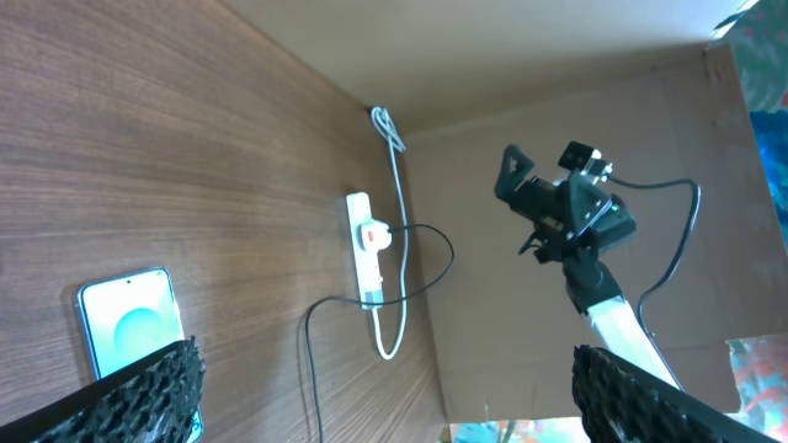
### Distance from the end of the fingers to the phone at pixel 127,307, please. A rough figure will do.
About 0.28 metres

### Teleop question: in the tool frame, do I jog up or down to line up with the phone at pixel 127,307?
Down

